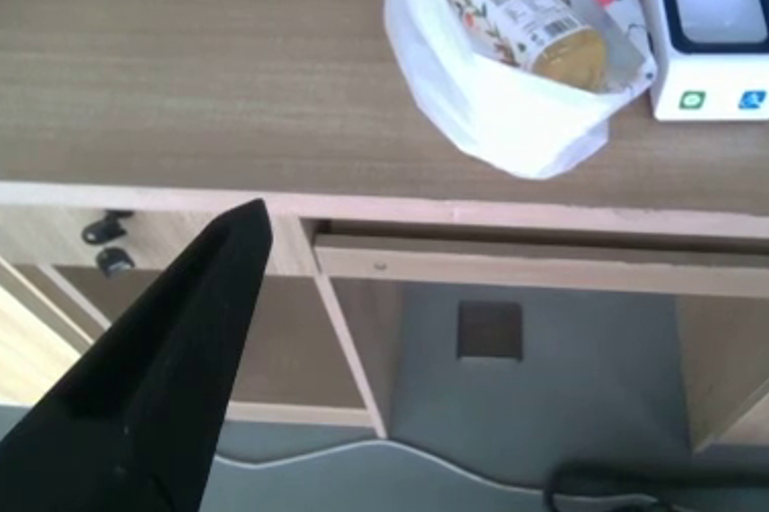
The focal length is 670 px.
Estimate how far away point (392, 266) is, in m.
0.59
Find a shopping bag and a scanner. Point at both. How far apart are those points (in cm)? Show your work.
Shopping bag: pixel (504, 72), depth ≈ 39.5 cm
Scanner: pixel (723, 41), depth ≈ 48.5 cm
Offset in the image plane ≈ 17.0 cm
Depth offset = 48.5 − 39.5 = 9.0 cm
Total distance = √(offset in the image plane² + depth offset²) = √(17.0² + 9.0²) = 19.2 cm
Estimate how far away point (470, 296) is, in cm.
124.7
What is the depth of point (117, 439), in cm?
7.8
